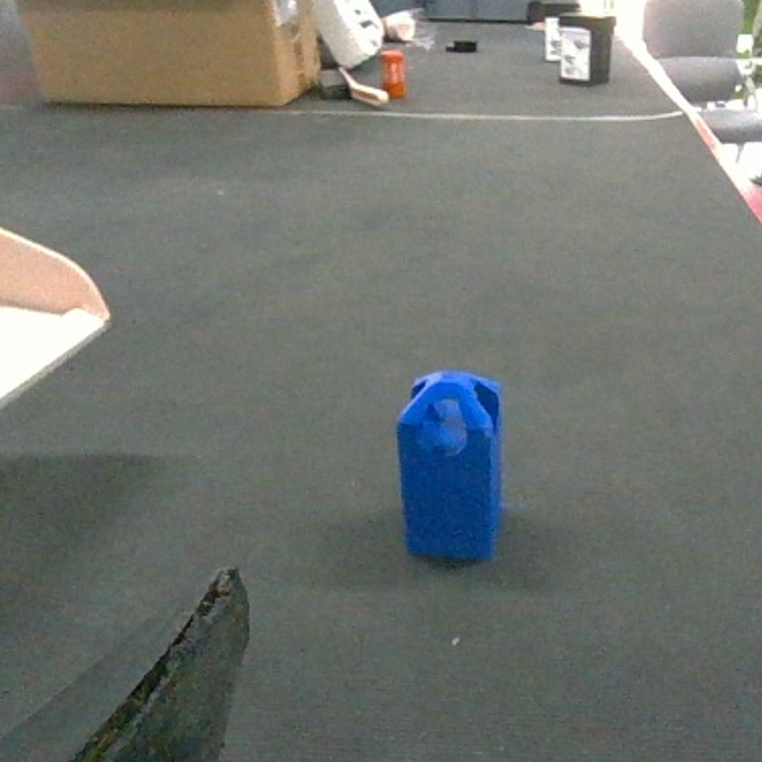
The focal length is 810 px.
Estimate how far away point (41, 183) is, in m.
1.04
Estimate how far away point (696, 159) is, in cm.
116.0
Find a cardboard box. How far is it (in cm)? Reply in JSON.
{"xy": [244, 23], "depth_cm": 140.7}
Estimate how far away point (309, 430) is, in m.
0.53
